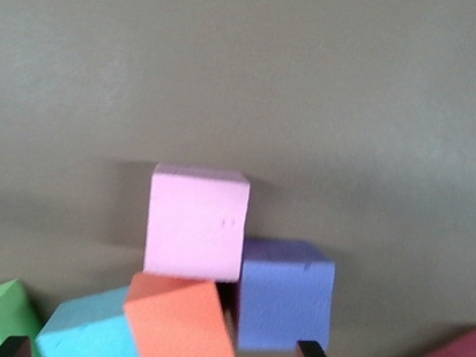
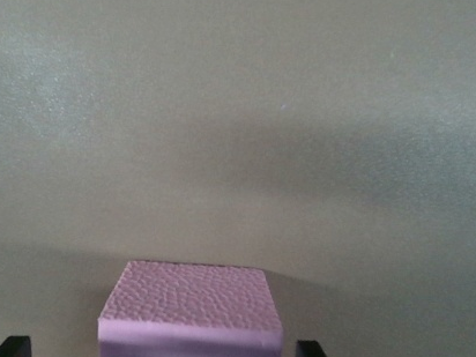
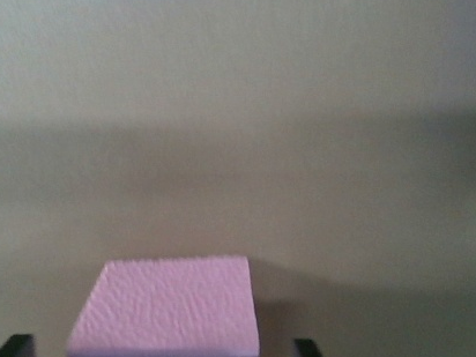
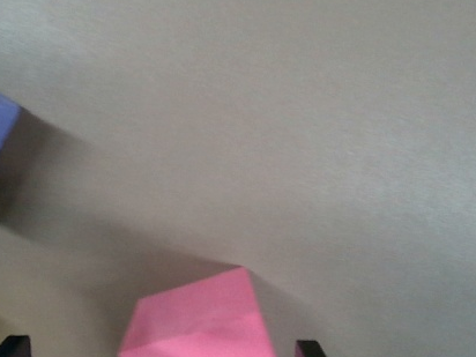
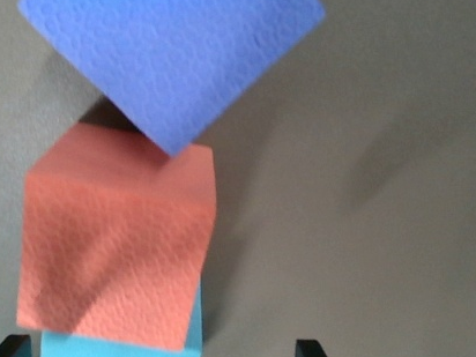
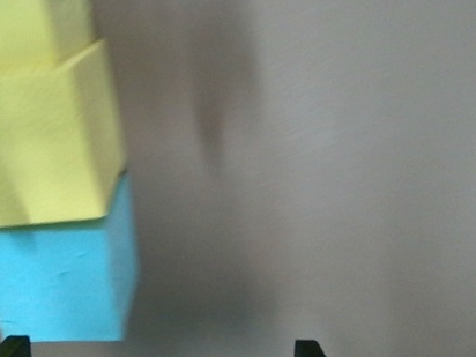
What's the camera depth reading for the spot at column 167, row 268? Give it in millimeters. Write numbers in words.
Two hundred fifty-six millimetres.
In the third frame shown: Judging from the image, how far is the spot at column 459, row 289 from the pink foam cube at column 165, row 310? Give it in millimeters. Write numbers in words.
One hundred twenty-four millimetres.
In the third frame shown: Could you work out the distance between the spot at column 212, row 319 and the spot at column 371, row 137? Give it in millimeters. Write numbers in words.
Eighty-nine millimetres.
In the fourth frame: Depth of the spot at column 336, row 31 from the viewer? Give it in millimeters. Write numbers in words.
Two hundred twenty-six millimetres.
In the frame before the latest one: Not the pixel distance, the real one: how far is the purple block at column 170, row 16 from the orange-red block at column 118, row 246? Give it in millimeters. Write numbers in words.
Seventy millimetres.
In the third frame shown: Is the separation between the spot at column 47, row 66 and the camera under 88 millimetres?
No.
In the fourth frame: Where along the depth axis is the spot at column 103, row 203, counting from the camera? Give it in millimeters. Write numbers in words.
Two hundred twenty-five millimetres.
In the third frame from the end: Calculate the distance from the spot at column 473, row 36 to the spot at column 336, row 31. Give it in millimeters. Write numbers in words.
Sixty-six millimetres.
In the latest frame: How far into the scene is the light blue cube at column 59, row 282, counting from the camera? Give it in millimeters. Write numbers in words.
One hundred eighty-two millimetres.
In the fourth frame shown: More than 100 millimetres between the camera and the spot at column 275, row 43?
Yes.
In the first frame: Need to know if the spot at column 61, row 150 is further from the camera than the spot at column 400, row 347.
No.
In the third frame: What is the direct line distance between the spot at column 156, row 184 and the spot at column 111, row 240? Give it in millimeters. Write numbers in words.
Thirty-two millimetres.
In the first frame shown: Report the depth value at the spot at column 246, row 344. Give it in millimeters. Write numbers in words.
Two hundred ninety millimetres.
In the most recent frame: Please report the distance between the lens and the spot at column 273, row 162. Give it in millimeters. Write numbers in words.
Two hundred thirty-three millimetres.
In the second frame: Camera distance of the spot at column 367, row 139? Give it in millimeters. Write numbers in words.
One hundred ninety-seven millimetres.
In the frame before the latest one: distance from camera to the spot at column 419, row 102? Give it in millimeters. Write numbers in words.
One hundred ninety-seven millimetres.
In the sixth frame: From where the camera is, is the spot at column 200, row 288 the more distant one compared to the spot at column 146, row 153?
Yes.
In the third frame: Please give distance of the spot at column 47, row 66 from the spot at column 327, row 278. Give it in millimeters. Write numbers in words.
One hundred thirty-nine millimetres.
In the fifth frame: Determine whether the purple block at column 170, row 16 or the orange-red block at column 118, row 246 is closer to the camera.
The purple block.
